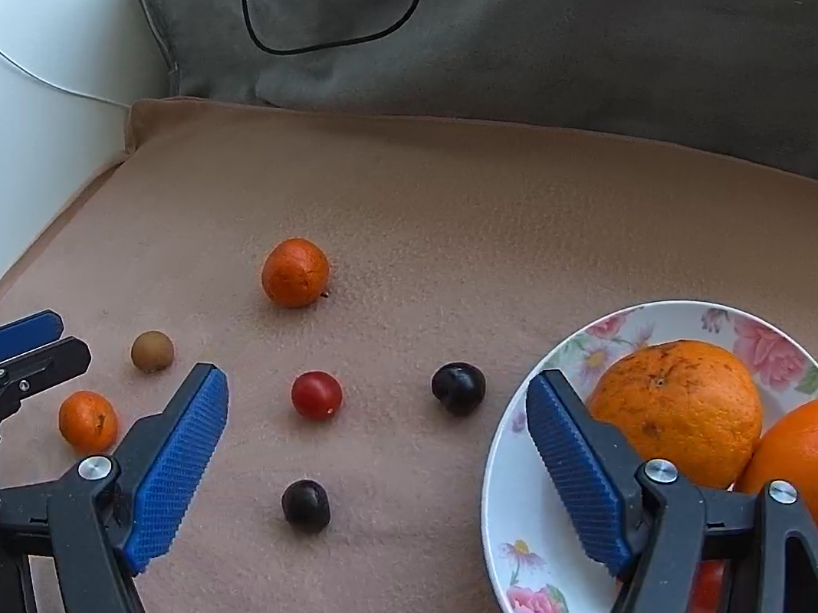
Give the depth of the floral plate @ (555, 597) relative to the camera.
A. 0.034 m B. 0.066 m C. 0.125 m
C.
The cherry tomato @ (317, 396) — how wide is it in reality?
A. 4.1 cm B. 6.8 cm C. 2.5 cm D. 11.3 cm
C.
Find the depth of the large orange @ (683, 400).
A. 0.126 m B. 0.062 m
A.
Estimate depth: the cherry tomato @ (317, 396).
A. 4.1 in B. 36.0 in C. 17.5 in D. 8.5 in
D.
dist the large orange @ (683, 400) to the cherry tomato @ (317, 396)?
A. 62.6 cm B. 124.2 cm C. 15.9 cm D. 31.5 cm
C.
